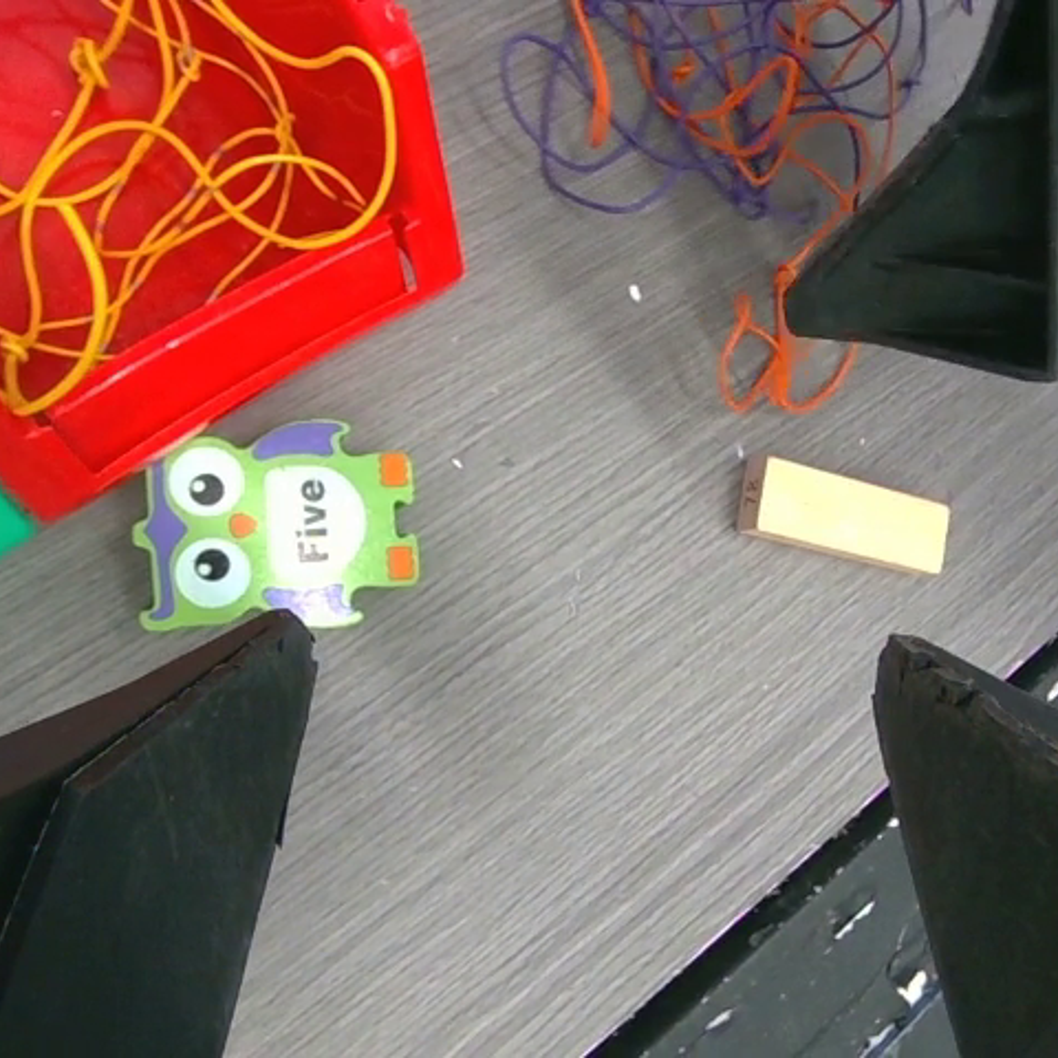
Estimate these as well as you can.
[request] I need the width of the wooden block. In inches, please.
[reply] 1.0in.
[request] Give me the depth of the owl tag. In inches, please.
[reply] 9.6in.
[request] How far is the wooden block from me, looking through this camera, in inches?
[reply] 12.4in.
[request] Kindly provide the distance between the owl tag at (270,534) and the wooden block at (840,516). In inches, please.
[reply] 7.0in.
